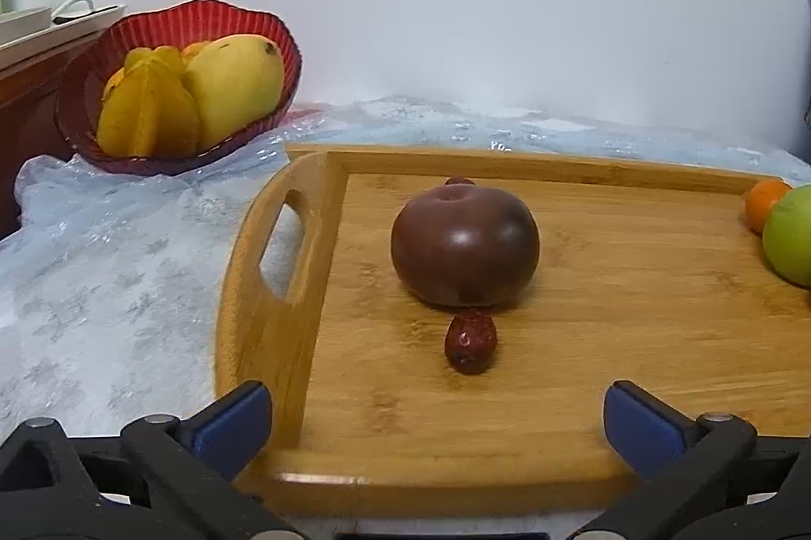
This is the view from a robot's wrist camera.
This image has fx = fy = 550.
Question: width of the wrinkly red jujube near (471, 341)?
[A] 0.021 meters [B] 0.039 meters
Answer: [A] 0.021 meters

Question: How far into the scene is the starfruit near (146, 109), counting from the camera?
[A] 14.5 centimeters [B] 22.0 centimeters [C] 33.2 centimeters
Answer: [C] 33.2 centimeters

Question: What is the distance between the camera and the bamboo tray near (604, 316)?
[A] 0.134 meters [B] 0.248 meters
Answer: [B] 0.248 meters

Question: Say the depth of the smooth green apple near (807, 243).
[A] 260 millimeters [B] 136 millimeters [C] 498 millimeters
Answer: [A] 260 millimeters

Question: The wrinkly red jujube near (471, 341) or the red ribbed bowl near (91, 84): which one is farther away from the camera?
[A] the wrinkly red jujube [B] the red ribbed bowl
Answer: [B] the red ribbed bowl

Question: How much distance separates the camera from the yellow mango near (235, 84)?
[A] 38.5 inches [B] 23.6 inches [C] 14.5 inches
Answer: [C] 14.5 inches

